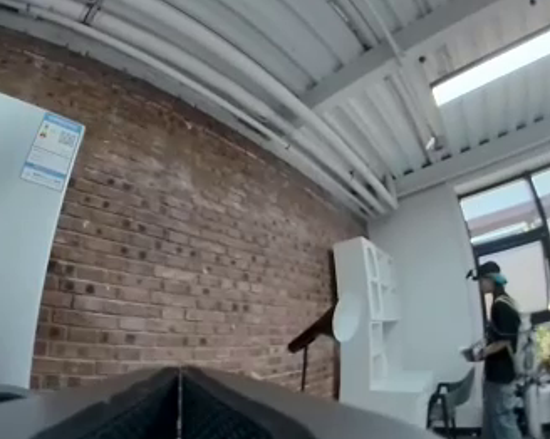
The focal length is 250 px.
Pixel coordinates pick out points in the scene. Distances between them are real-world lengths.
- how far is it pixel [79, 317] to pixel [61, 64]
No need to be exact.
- 1.2 m
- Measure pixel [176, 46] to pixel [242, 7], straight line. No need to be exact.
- 0.5 m
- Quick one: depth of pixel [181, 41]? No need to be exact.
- 1.3 m
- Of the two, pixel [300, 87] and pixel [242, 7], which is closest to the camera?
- pixel [242, 7]
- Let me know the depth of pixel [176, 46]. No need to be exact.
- 1.3 m
